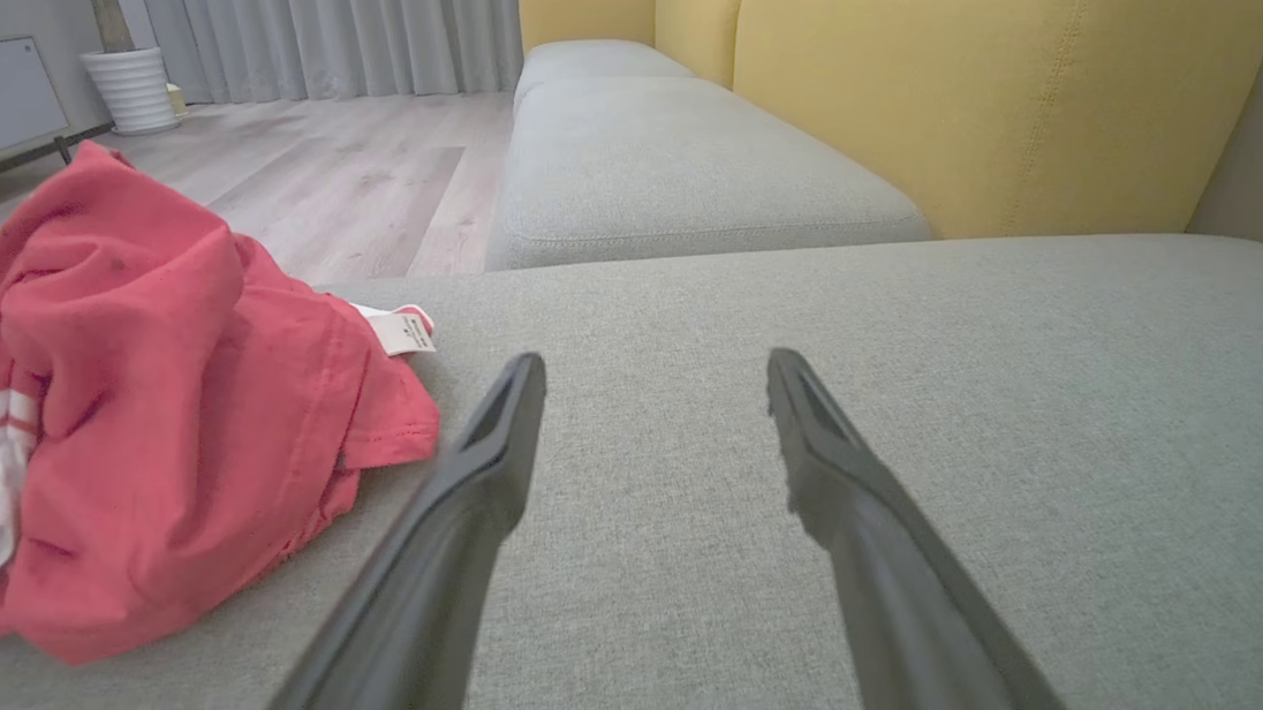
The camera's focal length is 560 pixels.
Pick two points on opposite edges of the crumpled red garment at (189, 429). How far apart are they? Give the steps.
Actual span ~ 15.2 cm
Edge pixels: (146, 643), (230, 230)
Span in pixels = sqrt((230 - 146)**2 + (643 - 230)**2) = 421 px
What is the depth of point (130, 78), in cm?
253.3
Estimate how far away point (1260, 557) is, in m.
0.225
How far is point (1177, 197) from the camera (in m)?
0.672
